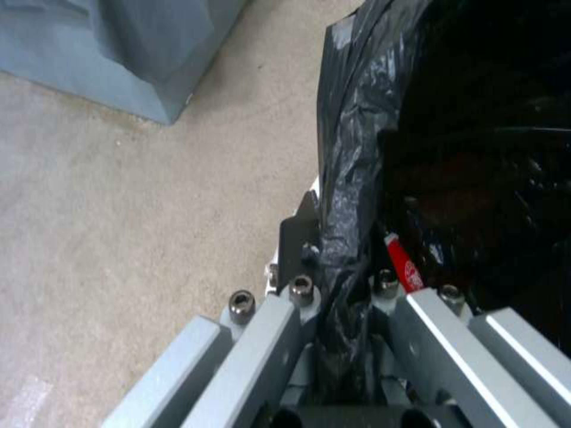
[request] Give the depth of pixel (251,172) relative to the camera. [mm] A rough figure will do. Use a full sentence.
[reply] The distance from the camera to pixel (251,172) comes out to 509 millimeters.
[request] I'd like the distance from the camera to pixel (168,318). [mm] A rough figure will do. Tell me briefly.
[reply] The camera sees pixel (168,318) at a depth of 423 millimeters.
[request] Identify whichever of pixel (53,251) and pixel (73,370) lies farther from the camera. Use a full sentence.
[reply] Of pixel (53,251) and pixel (73,370), the one farther from the camera is pixel (53,251).
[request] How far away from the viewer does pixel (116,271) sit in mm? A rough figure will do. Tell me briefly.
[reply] In camera coordinates, pixel (116,271) has a depth of 463 millimeters.
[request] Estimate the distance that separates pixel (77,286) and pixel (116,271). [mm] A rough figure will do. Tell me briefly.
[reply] The distance separating pixel (77,286) and pixel (116,271) is roughly 64 millimeters.
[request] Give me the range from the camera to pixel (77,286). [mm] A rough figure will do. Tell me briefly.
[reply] The depth of pixel (77,286) is 459 millimeters.
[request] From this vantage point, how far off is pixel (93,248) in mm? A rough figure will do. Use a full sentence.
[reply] The estimated depth of pixel (93,248) from the camera is 483 millimeters.
